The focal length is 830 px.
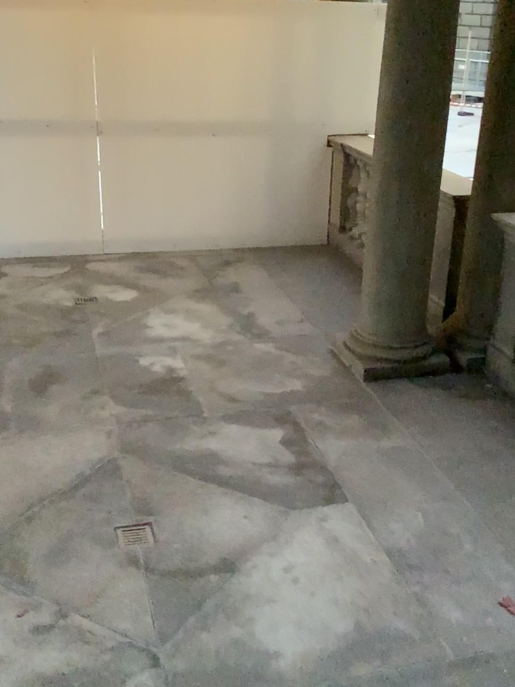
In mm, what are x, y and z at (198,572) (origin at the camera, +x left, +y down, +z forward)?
(232, 900, 3318)

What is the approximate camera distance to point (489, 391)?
4.89 metres

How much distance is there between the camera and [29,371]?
4936 mm

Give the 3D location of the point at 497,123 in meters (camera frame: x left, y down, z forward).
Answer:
(-1.42, -1.30, 4.86)

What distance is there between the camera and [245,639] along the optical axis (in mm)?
2971

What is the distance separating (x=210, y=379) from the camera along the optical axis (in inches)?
193

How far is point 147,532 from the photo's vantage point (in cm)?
355

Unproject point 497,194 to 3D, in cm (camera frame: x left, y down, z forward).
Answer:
(-143, -89, 490)

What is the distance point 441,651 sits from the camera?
2922mm

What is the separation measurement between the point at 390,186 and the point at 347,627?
2560 millimetres

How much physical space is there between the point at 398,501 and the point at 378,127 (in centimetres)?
209

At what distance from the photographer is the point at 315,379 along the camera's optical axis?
4.94m

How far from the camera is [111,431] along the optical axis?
434 centimetres

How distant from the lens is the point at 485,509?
148 inches
